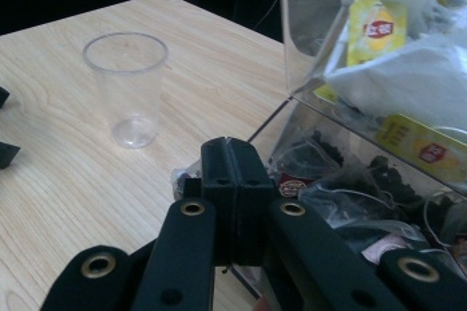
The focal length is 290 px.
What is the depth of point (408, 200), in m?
0.166
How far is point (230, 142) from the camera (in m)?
0.132
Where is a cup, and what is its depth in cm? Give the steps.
Position in the image: (125, 55)
Edge pixels: (119, 33), (154, 138)
Size in the image = √((154 - 119)² + (138 - 33)²) = 111 px
True size ≈ 10.5 cm
Distance = focal length · true size / size in the image = 290 · 10.5 / 111 = 27.4 cm
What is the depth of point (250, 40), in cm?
48.5
